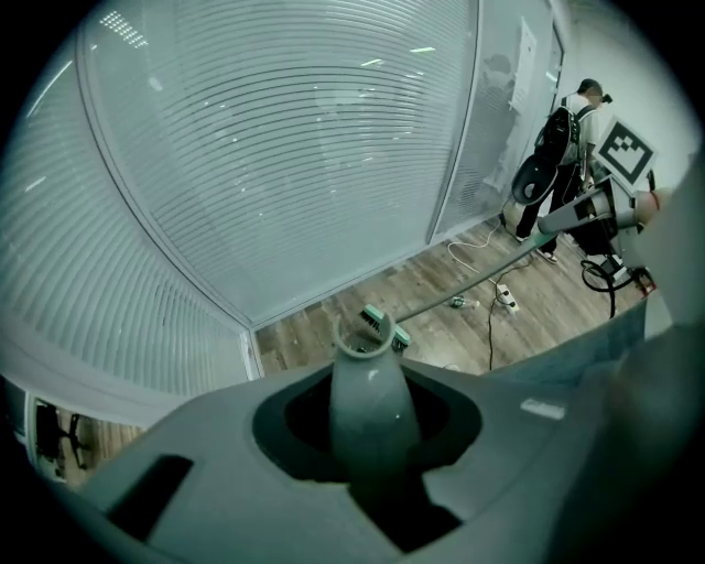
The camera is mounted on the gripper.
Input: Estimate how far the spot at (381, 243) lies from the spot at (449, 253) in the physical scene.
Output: Around 584 millimeters, point to point.
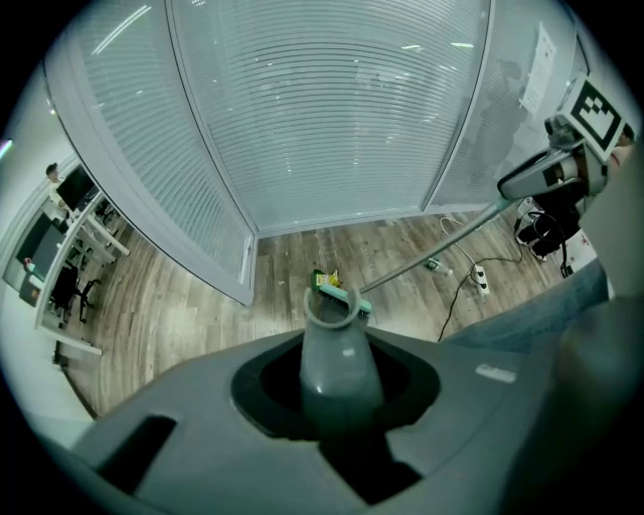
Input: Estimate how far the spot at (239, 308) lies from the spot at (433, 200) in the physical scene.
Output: Around 1473 millimeters, point to point.
